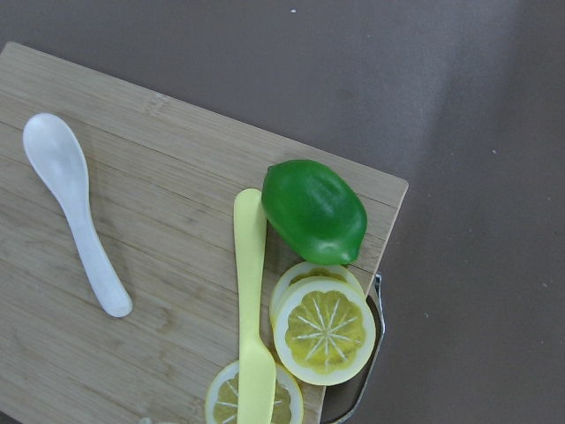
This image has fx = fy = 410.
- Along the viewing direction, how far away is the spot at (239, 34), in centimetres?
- 32.1 cm
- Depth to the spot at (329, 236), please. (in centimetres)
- 22.3 cm
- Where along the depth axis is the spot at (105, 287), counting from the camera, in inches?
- 10.3 in
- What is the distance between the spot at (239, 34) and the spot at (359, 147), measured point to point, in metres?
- 0.132 m
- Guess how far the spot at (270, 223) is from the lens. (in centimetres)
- 24.4 cm
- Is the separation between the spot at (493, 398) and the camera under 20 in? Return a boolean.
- true
